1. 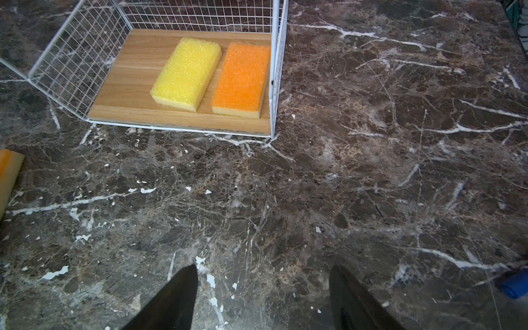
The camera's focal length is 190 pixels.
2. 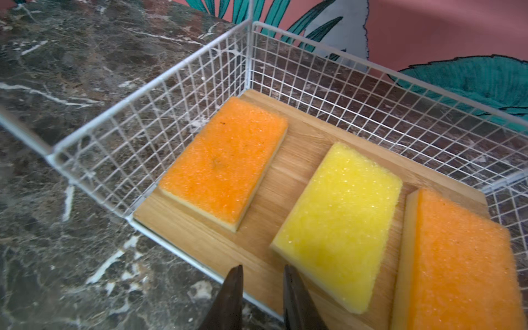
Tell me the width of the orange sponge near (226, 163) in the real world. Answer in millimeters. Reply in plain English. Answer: My estimate is 69 millimetres.
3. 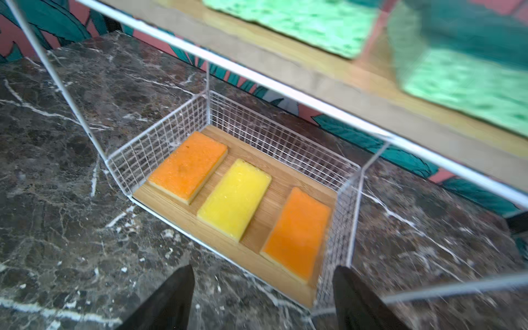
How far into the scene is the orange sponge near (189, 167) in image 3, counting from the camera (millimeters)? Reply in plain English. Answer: Looks like 299 millimetres.
